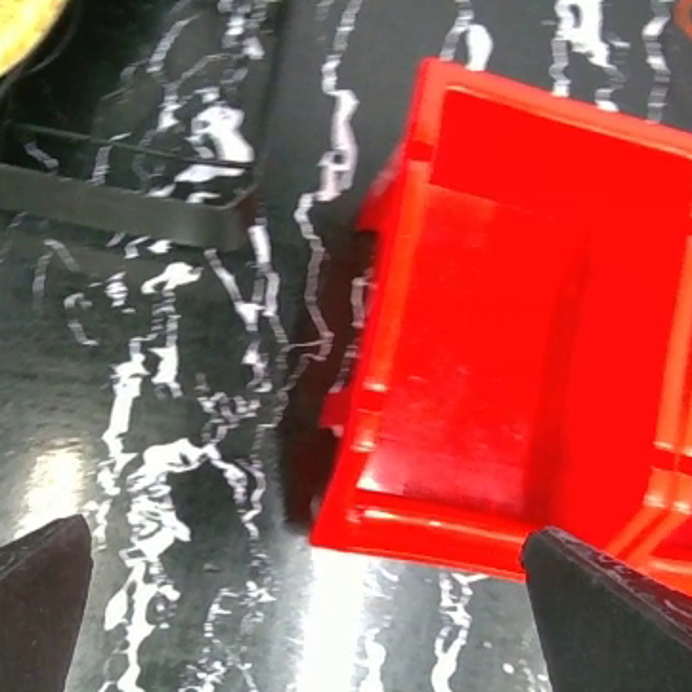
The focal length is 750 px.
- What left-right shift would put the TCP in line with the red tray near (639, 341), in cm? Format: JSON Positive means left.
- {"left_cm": -12.6}
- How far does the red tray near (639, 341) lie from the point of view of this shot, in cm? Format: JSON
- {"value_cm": 29.3}
